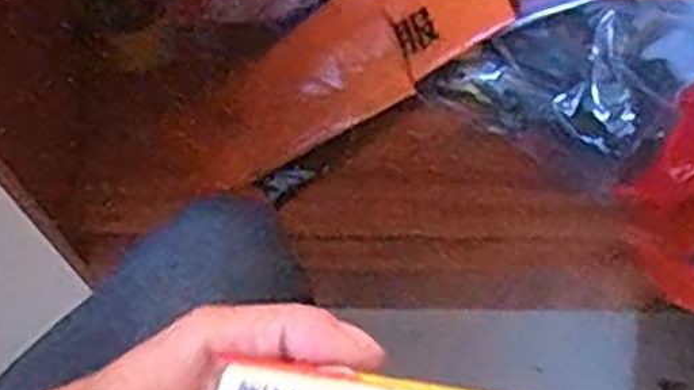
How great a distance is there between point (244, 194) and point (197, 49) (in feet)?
0.52

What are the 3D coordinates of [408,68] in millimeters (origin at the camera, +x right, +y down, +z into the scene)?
(57, -118, 859)

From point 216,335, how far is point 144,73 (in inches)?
27.98

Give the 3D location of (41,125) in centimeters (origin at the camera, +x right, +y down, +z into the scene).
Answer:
(-29.6, -6.8, 89.3)

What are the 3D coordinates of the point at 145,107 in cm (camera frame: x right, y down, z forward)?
(-20.5, -8.9, 94.0)

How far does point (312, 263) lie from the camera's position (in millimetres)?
925

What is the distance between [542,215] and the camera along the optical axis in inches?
36.00

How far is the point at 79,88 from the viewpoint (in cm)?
88.9

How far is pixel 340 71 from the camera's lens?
2.852ft

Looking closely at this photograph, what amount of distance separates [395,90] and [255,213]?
180 mm

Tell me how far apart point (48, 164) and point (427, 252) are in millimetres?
389

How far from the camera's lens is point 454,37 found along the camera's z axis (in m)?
0.84

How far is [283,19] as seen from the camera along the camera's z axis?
0.93 meters

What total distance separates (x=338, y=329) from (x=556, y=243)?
70.1cm

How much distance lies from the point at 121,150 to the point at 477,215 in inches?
14.56

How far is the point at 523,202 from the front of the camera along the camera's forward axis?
916 millimetres

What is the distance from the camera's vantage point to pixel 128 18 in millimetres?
861

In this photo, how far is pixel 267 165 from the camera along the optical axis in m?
0.87
